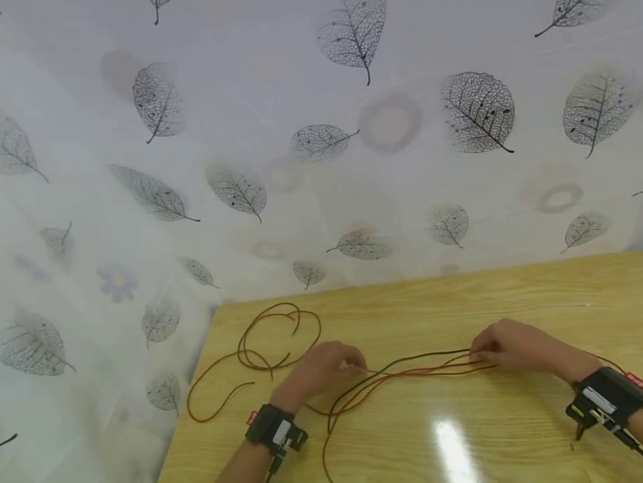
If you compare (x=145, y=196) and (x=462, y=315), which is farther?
(x=462, y=315)

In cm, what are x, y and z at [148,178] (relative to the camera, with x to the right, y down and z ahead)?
(-30.8, -12.3, 55.8)

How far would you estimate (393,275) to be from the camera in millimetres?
752

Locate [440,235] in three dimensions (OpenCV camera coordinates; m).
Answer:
(0.248, -0.014, 0.665)

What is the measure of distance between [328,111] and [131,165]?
352 mm

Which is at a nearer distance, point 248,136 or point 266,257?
point 248,136

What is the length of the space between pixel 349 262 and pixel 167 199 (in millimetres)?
404

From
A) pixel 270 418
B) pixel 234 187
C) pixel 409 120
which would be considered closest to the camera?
pixel 270 418

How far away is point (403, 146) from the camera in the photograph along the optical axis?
52.7 cm

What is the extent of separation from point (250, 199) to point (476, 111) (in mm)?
405

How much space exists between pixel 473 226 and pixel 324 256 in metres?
0.317

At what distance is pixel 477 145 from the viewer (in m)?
0.522

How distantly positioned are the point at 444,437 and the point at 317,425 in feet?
0.687

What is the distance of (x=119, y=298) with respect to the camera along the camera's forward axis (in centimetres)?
57.7

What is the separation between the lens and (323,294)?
0.790 meters

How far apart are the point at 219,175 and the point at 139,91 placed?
6.81 inches

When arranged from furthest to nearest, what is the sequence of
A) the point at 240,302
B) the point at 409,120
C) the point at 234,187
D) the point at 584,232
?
1. the point at 240,302
2. the point at 584,232
3. the point at 234,187
4. the point at 409,120

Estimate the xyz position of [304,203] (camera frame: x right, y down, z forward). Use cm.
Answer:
(-3.2, -8.2, 60.8)

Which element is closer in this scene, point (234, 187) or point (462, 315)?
point (234, 187)

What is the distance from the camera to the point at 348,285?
2.554 feet

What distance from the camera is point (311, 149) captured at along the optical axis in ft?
1.728

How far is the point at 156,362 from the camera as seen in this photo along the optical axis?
612 millimetres

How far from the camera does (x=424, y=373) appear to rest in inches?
22.60
